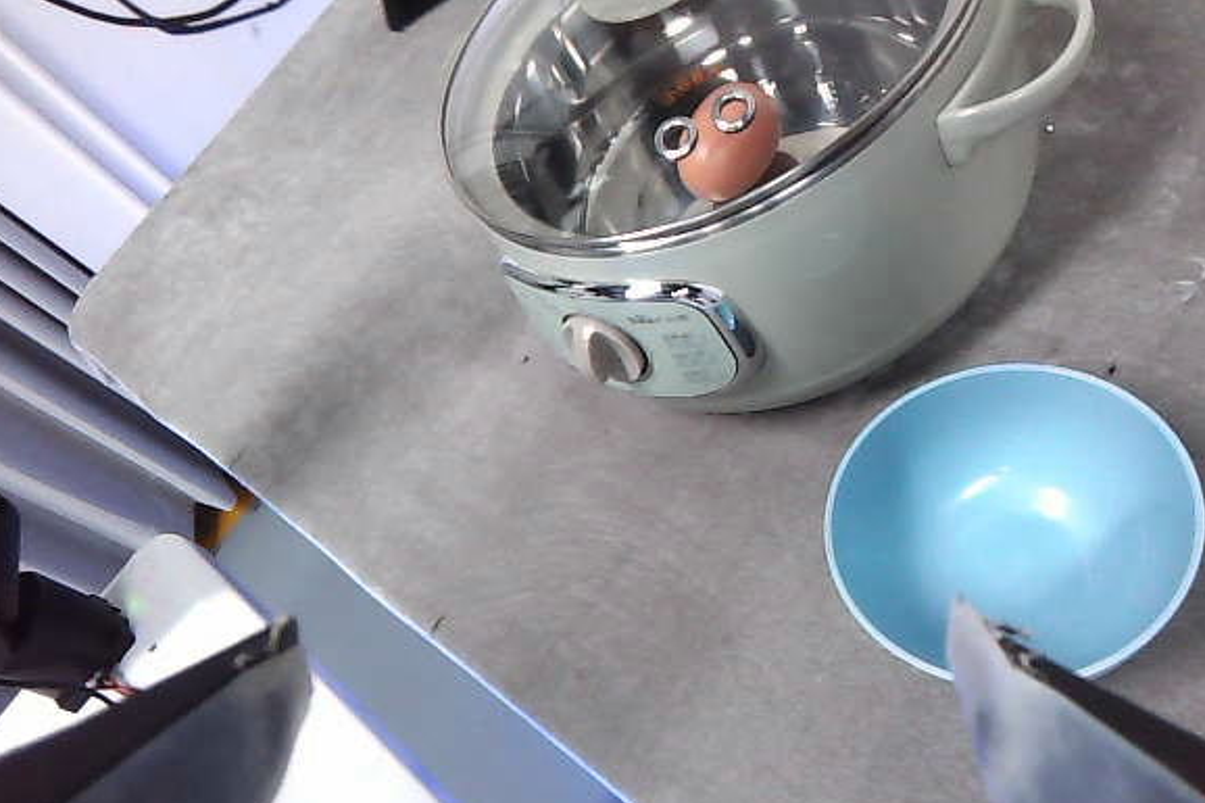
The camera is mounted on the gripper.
### Let me know the length of the round knob seen at 601,349.
1.5 inches

### What is the distance between the lid seen at 632,105 and the round knob seen at 601,349, measured point to point?
6.8 inches

### Where along the depth axis is the brownish-orange egg seen at 726,163, counting from the camera?
16.7 inches

### Report the depth value at the round knob seen at 601,349.
15.2 inches

